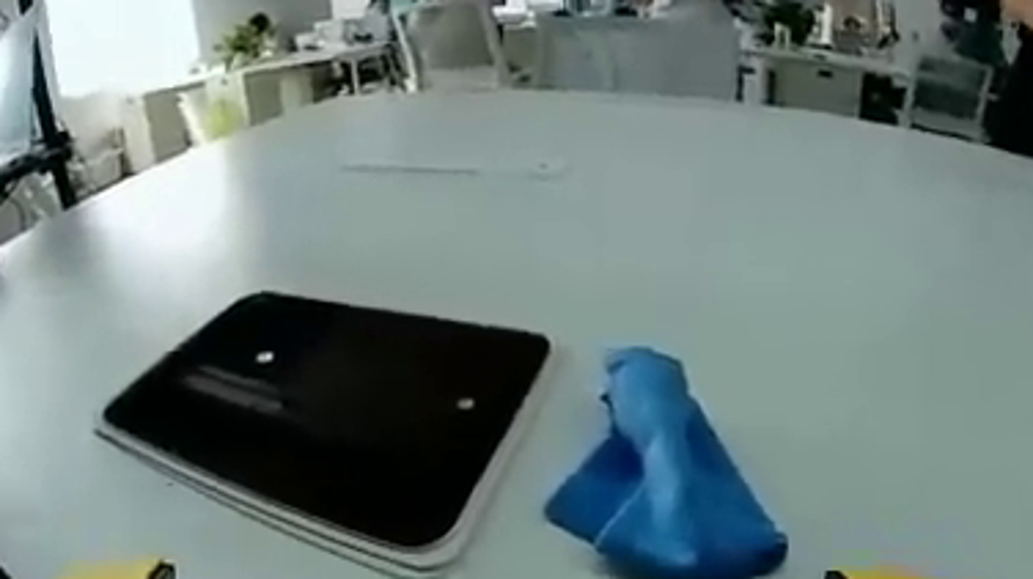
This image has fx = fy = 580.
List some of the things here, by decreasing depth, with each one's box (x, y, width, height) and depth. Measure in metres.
- green potted plant: [214, 14, 63, 57]; 4.214 m
- white office chair: [769, 60, 94, 58]; 2.345 m
- white office desk: [745, 47, 167, 57]; 2.098 m
- black tablet: [104, 294, 445, 258]; 0.269 m

